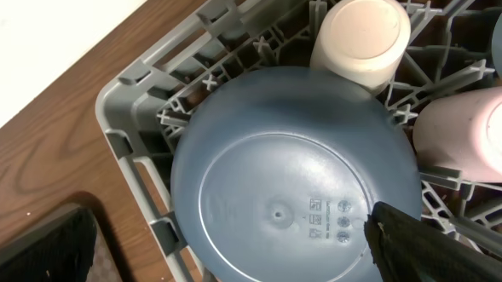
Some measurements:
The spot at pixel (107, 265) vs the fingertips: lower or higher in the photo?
lower

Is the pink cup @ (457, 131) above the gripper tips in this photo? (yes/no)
yes

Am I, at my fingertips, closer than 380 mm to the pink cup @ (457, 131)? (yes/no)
yes

